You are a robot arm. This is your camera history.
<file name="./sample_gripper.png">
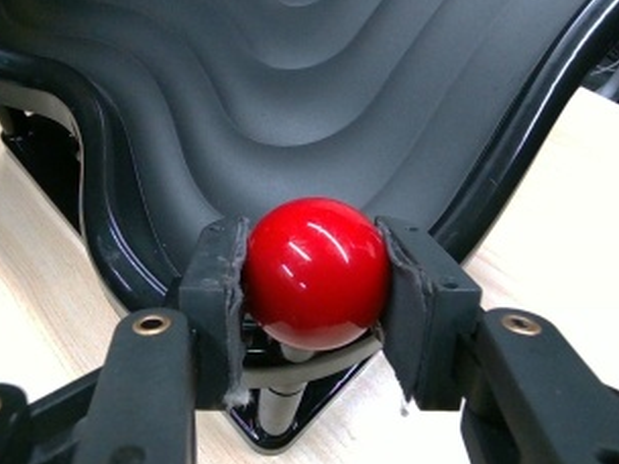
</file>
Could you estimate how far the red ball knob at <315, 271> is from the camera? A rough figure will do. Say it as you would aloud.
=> Eighty-five millimetres
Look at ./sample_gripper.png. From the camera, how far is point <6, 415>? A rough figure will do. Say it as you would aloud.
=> Fifty-three millimetres
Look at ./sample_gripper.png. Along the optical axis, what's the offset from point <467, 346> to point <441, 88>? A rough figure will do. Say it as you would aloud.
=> Seventy-five millimetres
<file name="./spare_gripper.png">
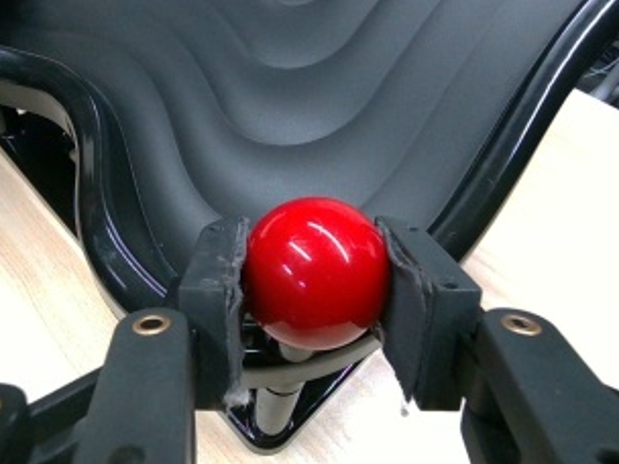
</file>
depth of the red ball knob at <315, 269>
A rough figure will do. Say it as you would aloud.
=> Eighty-five millimetres
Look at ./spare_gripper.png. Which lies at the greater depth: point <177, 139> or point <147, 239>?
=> Point <177, 139>
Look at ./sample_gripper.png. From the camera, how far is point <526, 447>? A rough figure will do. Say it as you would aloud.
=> Fifty-six millimetres
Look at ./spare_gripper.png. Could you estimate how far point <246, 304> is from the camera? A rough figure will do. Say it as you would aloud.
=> Ninety millimetres
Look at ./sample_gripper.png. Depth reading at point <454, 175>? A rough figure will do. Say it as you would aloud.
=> One hundred twenty-five millimetres
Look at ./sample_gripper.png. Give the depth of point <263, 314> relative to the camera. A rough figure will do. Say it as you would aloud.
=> Eighty-nine millimetres
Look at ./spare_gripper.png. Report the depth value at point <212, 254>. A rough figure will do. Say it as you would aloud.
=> Eighty-four millimetres
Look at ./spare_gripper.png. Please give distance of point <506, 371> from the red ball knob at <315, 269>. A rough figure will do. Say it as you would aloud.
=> Thirty-six millimetres
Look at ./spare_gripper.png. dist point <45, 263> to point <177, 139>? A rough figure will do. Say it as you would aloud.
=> One hundred twenty-seven millimetres
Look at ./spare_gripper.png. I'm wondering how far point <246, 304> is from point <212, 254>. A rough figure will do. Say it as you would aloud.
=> Thirteen millimetres
